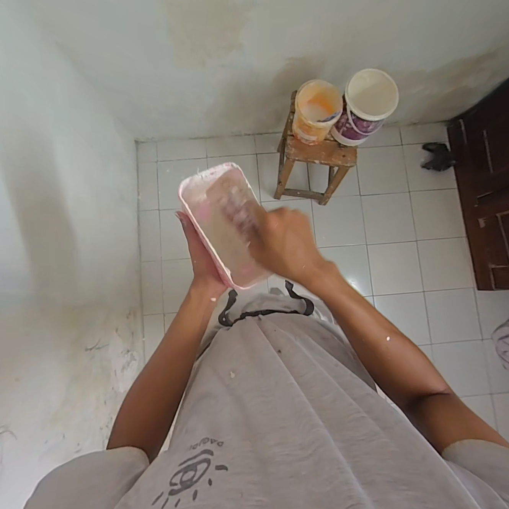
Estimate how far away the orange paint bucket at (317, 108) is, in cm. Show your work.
Opposite edges: (317, 79), (317, 144)
Actual size ≈ 24.0 cm
Size in pixels = 144 − 79 = 65 px
Focal length ≈ 260 px
Depth = focal length × actual size ÷ size in pixels = 260 × 24.0 ÷ 65 = 96.0 cm
